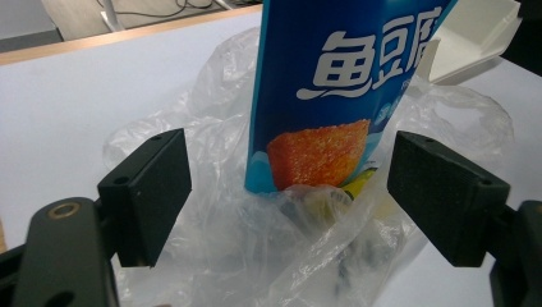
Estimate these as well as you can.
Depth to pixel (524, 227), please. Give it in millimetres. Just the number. 61
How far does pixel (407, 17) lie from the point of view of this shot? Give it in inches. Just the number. 5.9
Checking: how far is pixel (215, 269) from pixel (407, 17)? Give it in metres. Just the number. 0.206
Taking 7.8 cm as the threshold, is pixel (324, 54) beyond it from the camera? yep
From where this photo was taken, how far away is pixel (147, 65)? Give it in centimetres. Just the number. 35.6
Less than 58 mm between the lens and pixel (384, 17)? nope
